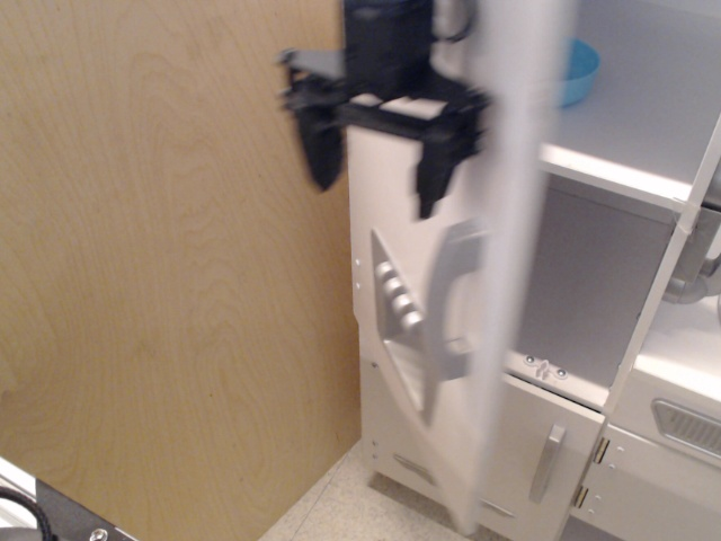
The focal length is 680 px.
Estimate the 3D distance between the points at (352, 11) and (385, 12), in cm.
1.6
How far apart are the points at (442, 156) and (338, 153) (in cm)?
7.7
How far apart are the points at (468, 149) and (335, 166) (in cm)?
8.4
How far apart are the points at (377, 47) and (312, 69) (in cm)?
4.0
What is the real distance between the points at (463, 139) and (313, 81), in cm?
8.0
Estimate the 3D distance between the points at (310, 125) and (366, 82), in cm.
4.0
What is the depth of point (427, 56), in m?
0.329
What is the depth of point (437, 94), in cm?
30.4
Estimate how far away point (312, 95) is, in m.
0.332
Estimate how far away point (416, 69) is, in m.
0.319
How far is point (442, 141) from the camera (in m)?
0.307
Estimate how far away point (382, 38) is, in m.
0.292
